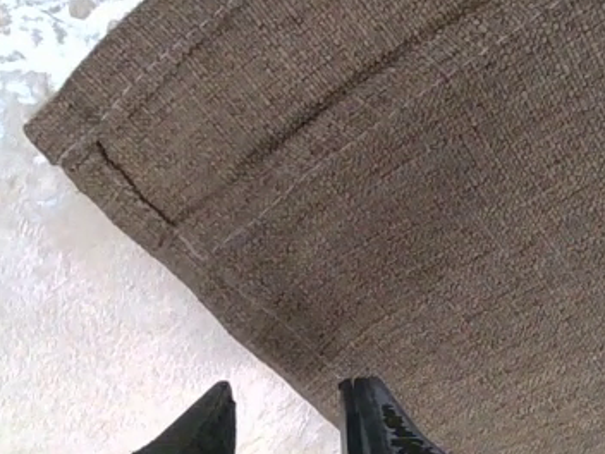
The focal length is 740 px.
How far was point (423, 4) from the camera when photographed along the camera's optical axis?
12.7 centimetres

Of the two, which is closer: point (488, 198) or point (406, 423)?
point (406, 423)

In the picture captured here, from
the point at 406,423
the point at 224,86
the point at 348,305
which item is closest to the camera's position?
the point at 406,423

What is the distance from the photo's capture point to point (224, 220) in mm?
150

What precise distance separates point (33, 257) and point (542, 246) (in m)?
0.106

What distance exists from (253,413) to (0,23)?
0.102m

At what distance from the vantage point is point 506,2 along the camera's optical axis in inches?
4.93

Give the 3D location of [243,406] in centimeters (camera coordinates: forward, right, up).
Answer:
(17.8, -1.4, -4.4)

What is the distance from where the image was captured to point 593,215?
0.474 feet

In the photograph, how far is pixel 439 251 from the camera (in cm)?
15.1

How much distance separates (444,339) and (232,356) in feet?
0.159

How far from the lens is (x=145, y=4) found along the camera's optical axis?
5.10 inches

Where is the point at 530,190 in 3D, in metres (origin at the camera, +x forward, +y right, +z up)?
(0.143, 0.045, 0.007)

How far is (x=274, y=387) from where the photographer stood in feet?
0.572

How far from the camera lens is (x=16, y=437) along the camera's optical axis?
0.616 feet

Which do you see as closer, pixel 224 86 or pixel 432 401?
pixel 224 86

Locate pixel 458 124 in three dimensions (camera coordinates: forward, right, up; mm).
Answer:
(137, 29, 19)

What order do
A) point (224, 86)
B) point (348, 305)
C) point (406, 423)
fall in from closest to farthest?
1. point (406, 423)
2. point (224, 86)
3. point (348, 305)

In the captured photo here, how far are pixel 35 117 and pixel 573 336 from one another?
120 millimetres

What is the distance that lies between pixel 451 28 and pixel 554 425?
0.329 feet

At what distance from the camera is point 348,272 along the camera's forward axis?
0.509 feet

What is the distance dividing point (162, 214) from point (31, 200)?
0.026m

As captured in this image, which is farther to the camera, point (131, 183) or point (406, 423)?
point (131, 183)
